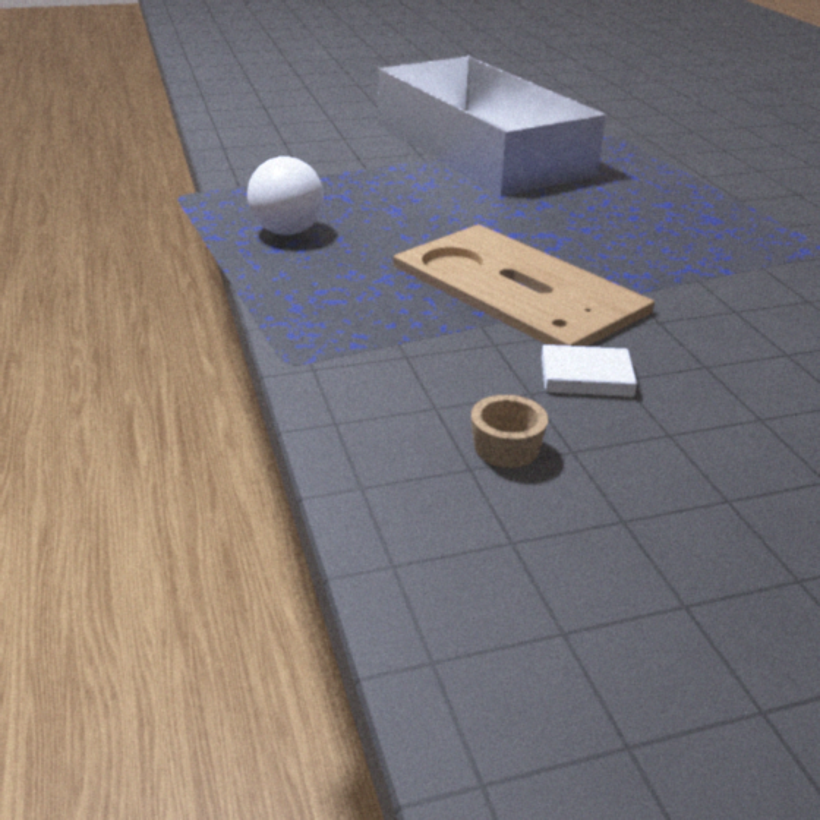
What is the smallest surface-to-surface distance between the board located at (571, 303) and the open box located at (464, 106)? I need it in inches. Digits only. 3.2
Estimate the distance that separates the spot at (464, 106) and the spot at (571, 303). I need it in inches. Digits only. 17.4
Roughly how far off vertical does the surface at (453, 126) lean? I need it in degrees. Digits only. 0
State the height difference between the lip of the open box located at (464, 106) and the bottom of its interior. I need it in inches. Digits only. 2.1
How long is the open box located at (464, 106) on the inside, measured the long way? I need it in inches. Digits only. 8.2
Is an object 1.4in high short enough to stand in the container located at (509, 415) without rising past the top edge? nope
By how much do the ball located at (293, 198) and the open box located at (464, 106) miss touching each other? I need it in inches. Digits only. 6.3
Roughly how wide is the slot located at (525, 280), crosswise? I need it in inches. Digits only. 0.6
